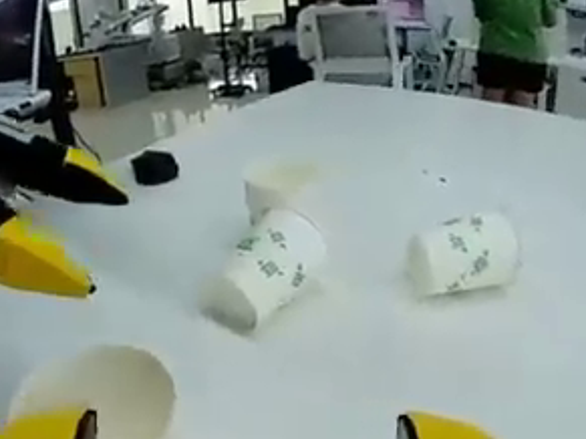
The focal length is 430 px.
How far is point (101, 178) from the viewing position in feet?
0.766

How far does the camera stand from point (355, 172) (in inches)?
23.18

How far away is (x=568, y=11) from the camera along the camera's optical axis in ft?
11.971

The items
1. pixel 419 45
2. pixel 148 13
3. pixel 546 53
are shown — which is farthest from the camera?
pixel 148 13

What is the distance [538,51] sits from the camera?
192.3cm

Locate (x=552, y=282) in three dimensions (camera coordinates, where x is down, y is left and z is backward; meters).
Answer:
(0.060, -0.250, -0.348)

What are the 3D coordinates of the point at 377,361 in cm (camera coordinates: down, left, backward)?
(10.0, -6.1, -28.4)

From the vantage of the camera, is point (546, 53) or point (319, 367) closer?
point (319, 367)

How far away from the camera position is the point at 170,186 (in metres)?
0.573

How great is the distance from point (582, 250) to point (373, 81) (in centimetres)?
191.0

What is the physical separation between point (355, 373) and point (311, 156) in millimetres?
431

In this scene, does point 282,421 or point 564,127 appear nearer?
point 282,421

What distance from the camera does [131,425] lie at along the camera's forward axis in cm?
13.7

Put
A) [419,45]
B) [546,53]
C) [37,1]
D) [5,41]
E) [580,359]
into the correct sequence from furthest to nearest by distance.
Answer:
[419,45]
[546,53]
[5,41]
[37,1]
[580,359]

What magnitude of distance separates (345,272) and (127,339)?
0.197 m

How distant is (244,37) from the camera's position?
16.083 ft

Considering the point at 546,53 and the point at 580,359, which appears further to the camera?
the point at 546,53

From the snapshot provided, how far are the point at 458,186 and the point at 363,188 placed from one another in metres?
0.131

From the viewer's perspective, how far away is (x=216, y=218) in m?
0.482

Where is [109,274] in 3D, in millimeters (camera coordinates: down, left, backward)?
(55, 177, -384)

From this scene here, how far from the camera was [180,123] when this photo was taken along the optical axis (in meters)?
3.734

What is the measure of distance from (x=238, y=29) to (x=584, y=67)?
12.986 feet

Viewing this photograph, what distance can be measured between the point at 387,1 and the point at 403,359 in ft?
9.933
